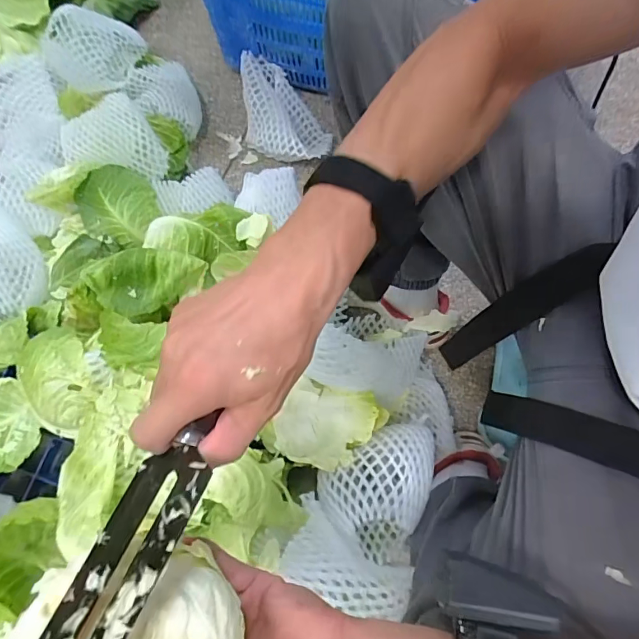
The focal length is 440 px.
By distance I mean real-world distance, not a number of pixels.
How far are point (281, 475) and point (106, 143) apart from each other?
61.1 cm

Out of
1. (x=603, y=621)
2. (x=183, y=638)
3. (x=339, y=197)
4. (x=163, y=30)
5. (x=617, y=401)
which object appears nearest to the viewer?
(x=183, y=638)

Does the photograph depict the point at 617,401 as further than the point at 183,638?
Yes

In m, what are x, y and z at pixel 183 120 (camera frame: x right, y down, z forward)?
(-0.256, -0.374, 0.832)

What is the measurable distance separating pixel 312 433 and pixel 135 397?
221mm

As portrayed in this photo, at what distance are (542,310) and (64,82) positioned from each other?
3.071ft

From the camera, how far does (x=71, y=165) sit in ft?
2.56

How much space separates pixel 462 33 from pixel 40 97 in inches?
33.24

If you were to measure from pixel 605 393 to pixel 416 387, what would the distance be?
12.65 inches

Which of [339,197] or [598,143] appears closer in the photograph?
[339,197]

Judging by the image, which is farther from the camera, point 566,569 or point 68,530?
point 68,530

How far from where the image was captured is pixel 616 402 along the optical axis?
1.115 feet

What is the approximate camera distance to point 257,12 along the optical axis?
732 mm

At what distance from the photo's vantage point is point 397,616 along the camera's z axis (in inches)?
17.07

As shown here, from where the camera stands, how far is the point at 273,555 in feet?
1.53

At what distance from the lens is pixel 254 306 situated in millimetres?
245

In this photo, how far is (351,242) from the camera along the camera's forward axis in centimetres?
26.4

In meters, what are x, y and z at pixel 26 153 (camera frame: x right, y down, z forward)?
(-0.504, -0.285, 0.759)

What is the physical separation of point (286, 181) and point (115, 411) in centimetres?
38.2

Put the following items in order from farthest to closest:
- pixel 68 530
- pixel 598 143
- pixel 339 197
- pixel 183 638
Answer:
pixel 68 530
pixel 598 143
pixel 339 197
pixel 183 638

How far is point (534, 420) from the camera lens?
357 millimetres

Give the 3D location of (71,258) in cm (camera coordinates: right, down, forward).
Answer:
(-35.6, -8.8, 63.4)

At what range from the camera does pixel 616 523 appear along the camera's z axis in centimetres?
31.1
